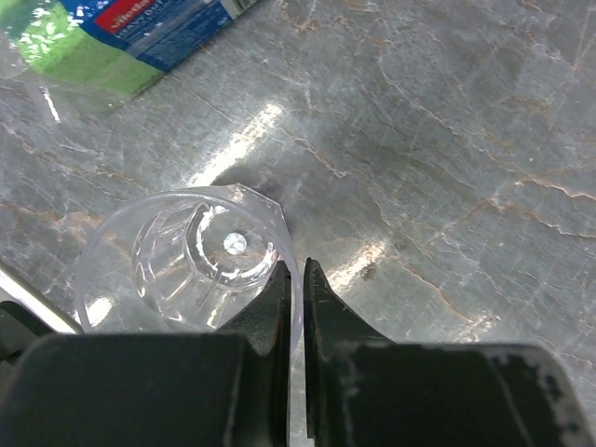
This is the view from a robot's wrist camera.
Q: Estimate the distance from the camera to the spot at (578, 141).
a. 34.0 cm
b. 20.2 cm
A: b.
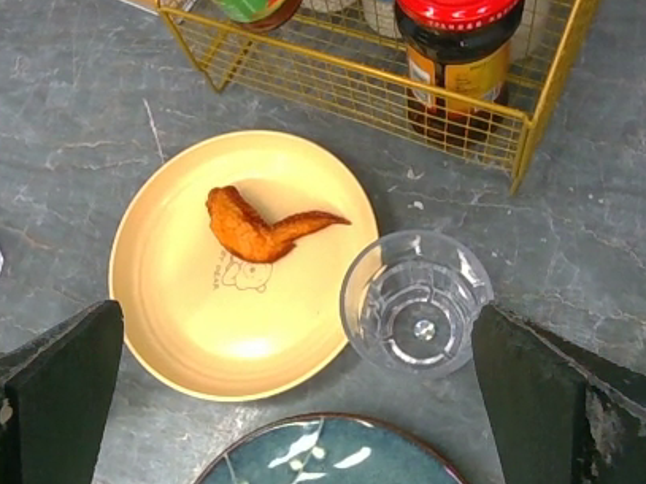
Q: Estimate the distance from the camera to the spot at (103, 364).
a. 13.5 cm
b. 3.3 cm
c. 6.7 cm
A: a.
